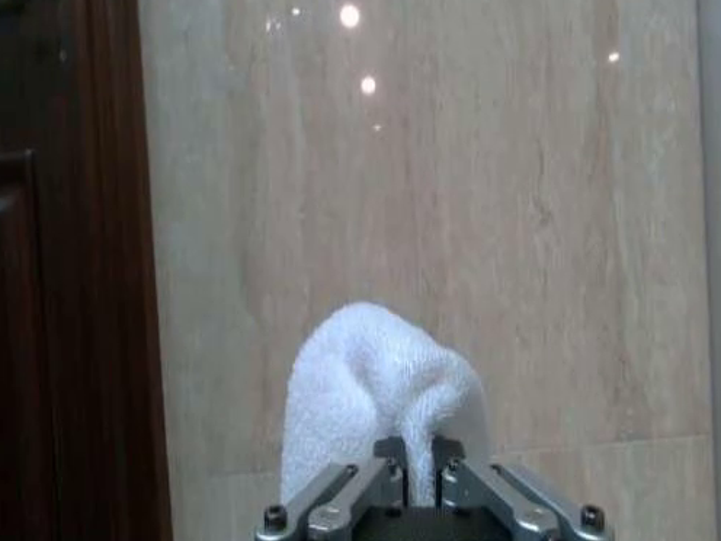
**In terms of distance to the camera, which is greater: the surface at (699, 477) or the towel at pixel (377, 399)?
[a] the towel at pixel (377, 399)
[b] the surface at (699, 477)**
b

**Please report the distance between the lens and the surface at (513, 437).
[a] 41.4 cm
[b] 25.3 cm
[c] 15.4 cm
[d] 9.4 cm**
a

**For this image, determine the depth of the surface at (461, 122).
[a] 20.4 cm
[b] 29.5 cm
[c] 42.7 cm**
c

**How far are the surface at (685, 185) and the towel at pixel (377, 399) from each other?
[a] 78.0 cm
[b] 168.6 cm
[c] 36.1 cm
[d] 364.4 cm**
c

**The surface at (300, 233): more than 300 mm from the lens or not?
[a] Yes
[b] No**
a

